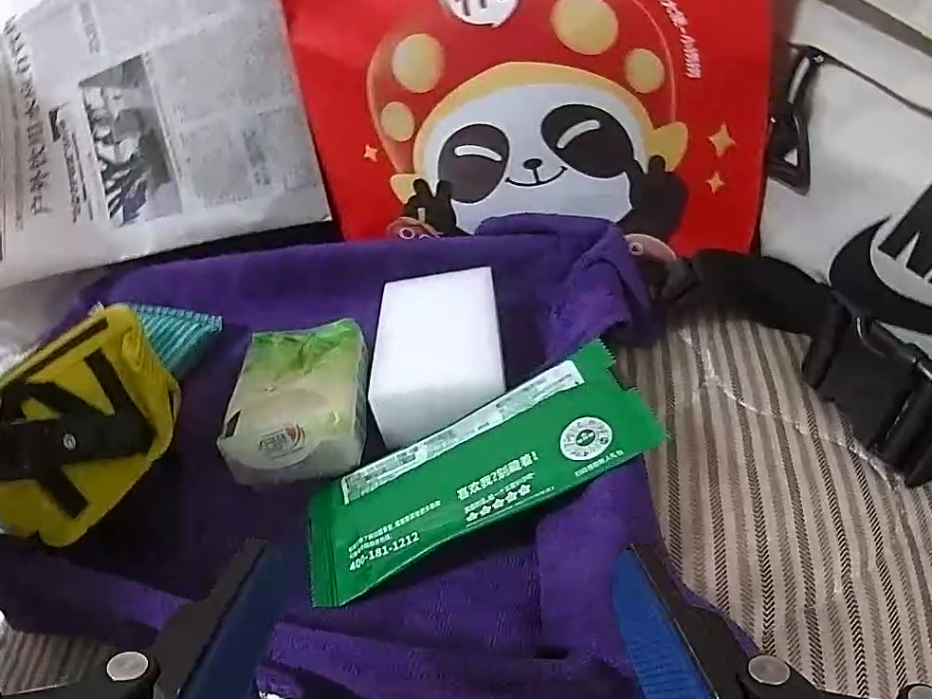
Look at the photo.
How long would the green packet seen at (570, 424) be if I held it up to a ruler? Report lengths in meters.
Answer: 0.124m
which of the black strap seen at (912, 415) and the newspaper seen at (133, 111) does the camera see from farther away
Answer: the newspaper
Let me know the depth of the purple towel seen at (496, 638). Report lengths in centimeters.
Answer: 16.6cm
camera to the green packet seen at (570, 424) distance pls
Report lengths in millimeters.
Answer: 185mm
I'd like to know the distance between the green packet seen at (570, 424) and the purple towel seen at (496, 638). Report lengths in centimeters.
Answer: 7.1cm
